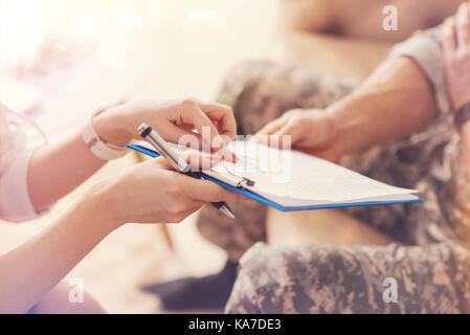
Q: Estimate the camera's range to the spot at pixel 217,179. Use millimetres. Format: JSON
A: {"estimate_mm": 506}
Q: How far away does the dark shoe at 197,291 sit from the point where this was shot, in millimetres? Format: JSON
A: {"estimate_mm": 988}
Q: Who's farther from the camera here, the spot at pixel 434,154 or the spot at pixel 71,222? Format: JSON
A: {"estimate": "spot at pixel 434,154"}
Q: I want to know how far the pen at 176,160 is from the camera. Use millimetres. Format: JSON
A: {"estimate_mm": 509}
